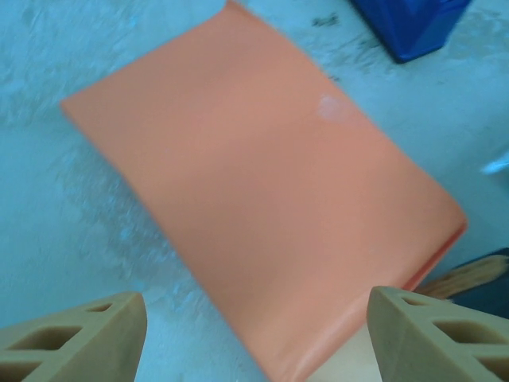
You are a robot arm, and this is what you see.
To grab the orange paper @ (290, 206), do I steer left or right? right
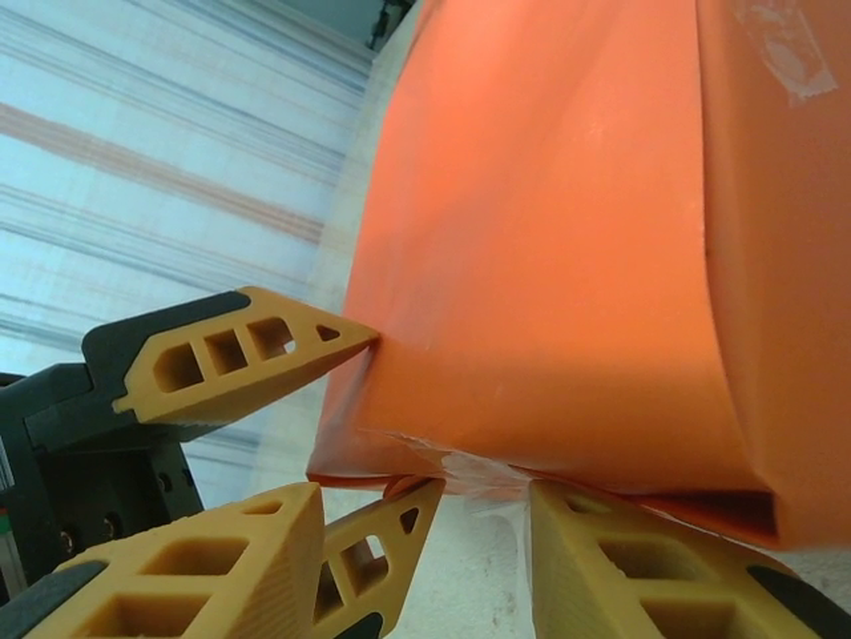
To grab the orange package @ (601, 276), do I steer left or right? right
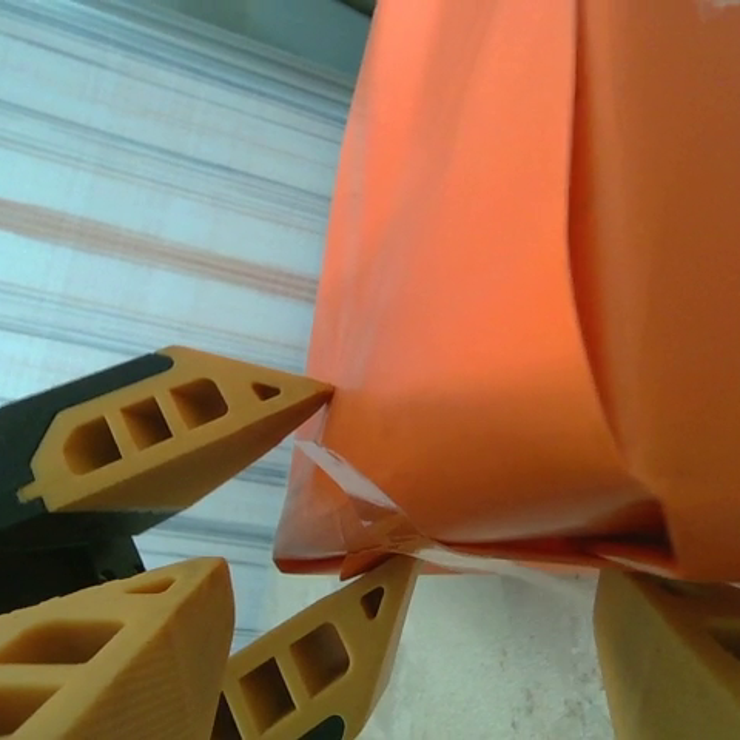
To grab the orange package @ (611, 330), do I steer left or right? right
